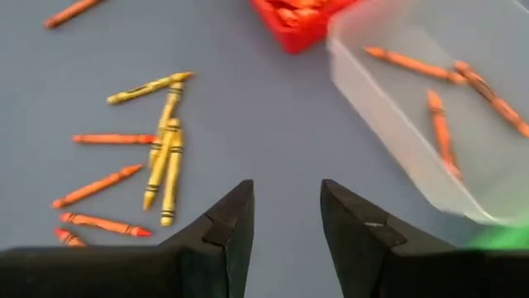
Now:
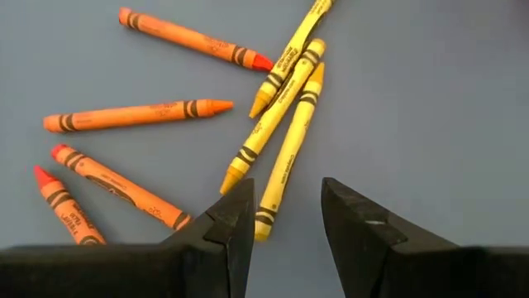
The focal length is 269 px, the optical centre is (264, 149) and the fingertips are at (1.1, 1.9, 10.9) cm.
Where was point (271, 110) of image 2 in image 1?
[158, 161]
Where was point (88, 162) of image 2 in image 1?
[79, 217]
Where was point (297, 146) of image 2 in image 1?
[176, 177]
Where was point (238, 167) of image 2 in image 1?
[149, 195]
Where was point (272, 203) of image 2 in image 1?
[168, 206]
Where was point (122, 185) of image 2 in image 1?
[97, 222]
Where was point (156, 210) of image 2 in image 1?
[115, 228]
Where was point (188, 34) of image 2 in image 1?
[111, 137]
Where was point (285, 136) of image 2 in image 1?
[169, 173]
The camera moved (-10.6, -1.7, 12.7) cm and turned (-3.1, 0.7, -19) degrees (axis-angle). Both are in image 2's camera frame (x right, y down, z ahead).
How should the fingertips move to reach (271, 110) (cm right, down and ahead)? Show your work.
In image 1: (158, 161)
Lens distortion: small
With the camera's turn undone = (158, 161) rotated by (3.1, -0.7, 19) degrees = (158, 111)
Shift in x = 158 - 271 = -113 px
Pixels from centre = 158 - 264 = -106 px
Depth = (focal length · move right - pixels from centre · move ahead) / shift = (269 · (-10.6) - (-106) · 12.7) / (-113) = (-2851.4 - (-1346.2)) / (-113) = -1505.2 / (-113) = 13.3 cm
Right of the camera = (x - centre x) · depth / focal length = (271 - 264) · 13.3 / 269 = 0.3 cm
Down from the camera = (y - centre y) · depth / focal length = (110 - 149) · 13.3 / 269 = -1.9 cm
Offset = (right, down, depth) - fingertips = (0.3, -1.9, 13.3) - (1.1, 1.9, 10.9) = (-0.8, -3.8, 2.4) cm
If I closed now, would that point be between the fingertips? no
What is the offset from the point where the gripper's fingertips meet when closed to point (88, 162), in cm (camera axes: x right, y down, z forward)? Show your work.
In image 1: (79, 217)
Lens distortion: small
With the camera's turn undone = (79, 217) rotated by (3.1, -0.7, 19) degrees = (66, 138)
Shift in y = 138 - 162 = -24 px
Pixels from centre = 138 - 149 = -11 px
Depth = (focal length · move down - pixels from centre · move ahead) / shift = (269 · (-1.7) - (-11) · 12.7) / (-24) = (-457.3 - (-139.7)) / (-24) = -317.6 / (-24) = 13.2 cm
Right of the camera = (x - centre x) · depth / focal length = (88 - 264) · 13.2 / 269 = -8.6 cm
Down from the camera = (y - centre y) · depth / focal length = (162 - 149) · 13.2 / 269 = 0.6 cm
Offset = (right, down, depth) - fingertips = (-8.6, 0.6, 13.2) - (1.1, 1.9, 10.9) = (-9.7, -1.3, 2.3) cm
If I closed now, would that point be between the fingertips? no
